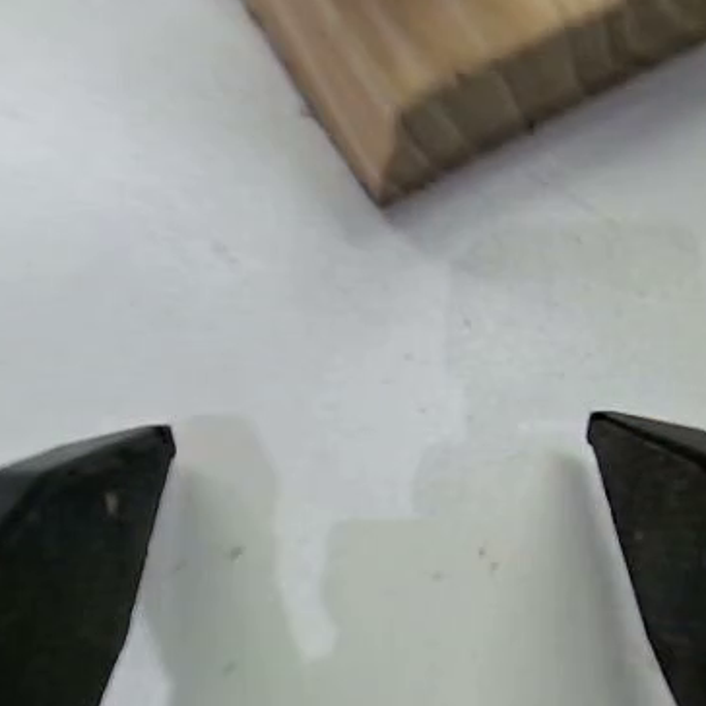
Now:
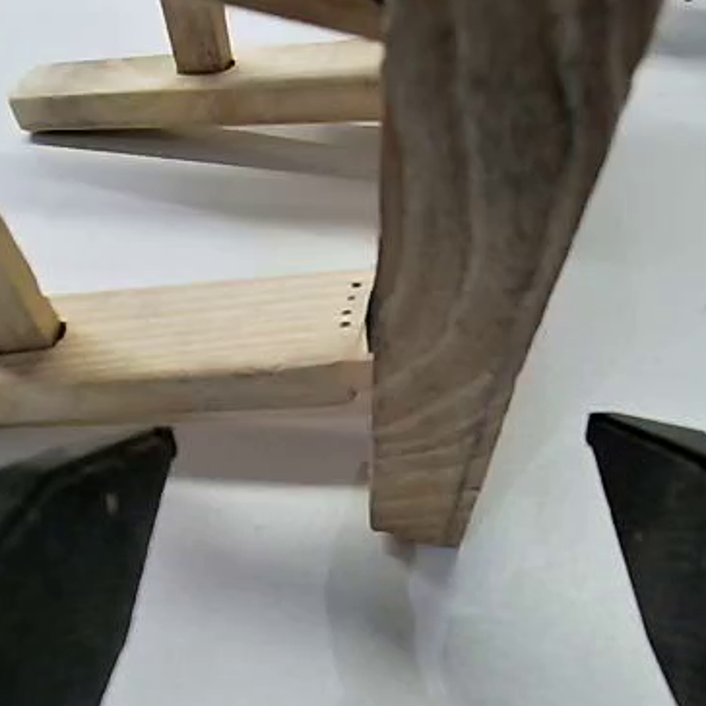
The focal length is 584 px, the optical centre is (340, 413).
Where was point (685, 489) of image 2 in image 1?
on the gripper
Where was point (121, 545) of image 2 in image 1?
on the gripper
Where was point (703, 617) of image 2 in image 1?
on the gripper
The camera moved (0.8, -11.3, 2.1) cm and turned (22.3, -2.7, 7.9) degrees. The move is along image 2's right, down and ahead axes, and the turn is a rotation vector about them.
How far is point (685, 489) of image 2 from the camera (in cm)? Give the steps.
Match in image 1: it moves with the camera, so can't triangulate
Depth ~ 7.2 cm
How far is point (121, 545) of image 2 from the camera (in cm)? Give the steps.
Match in image 1: it moves with the camera, so can't triangulate
Depth ~ 8.1 cm
